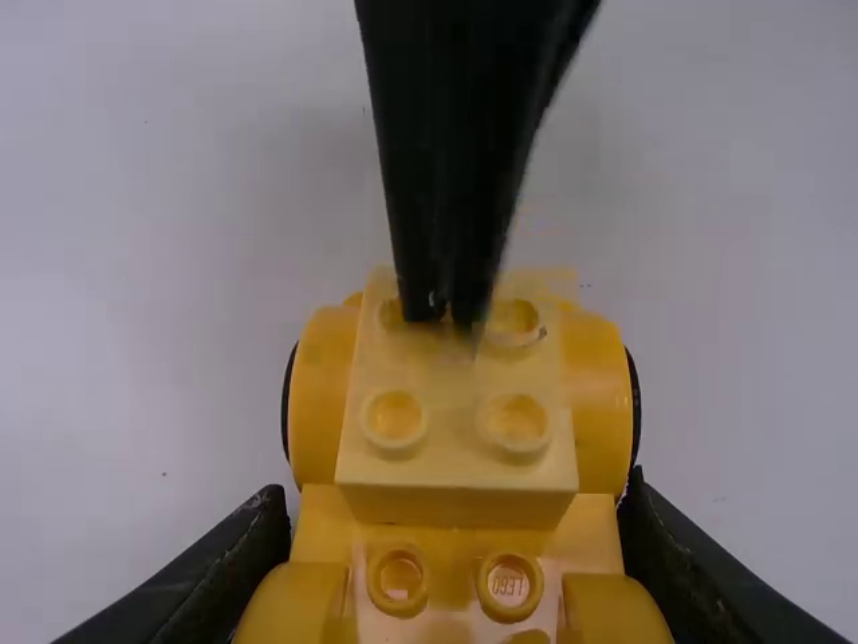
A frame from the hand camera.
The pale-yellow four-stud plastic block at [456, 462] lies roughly 3.2 centimeters from the fingertips.
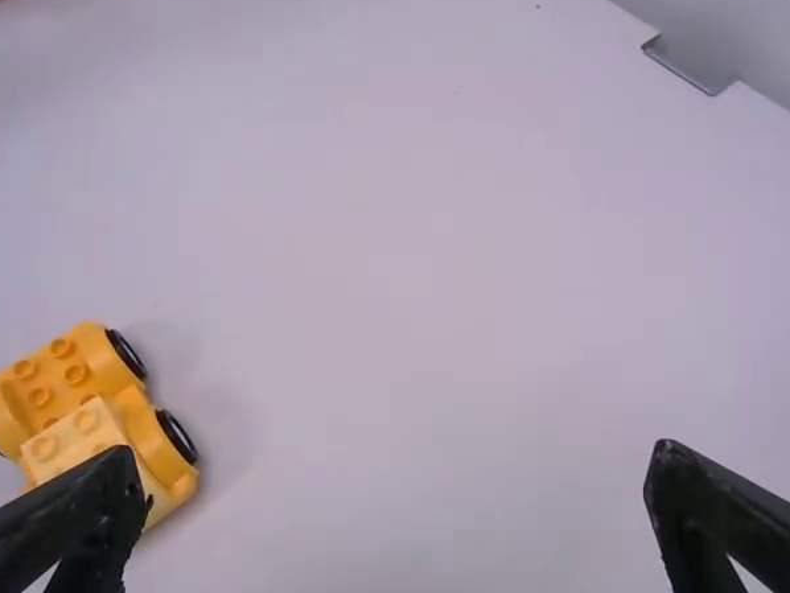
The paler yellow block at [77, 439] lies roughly 15.5 centimeters from the fingertips.
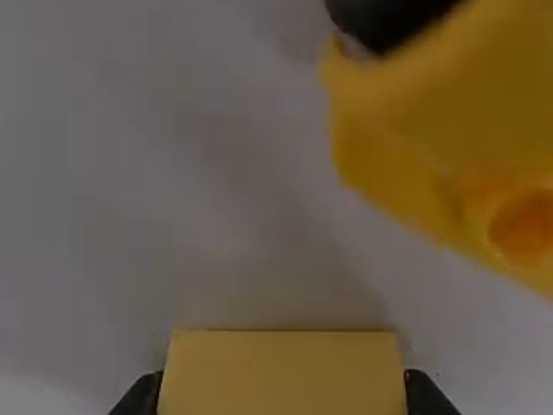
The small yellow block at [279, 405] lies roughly 1.6 centimeters from the fingertips.
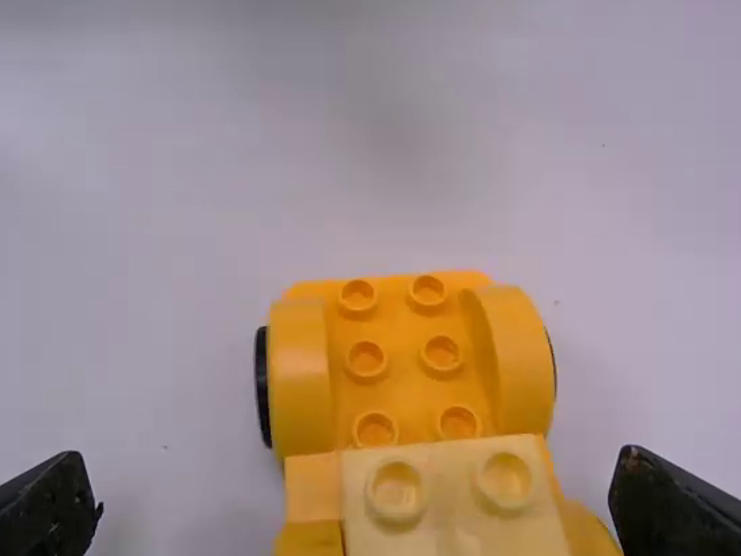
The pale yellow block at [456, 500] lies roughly 2.2 centimeters from the fingertips.
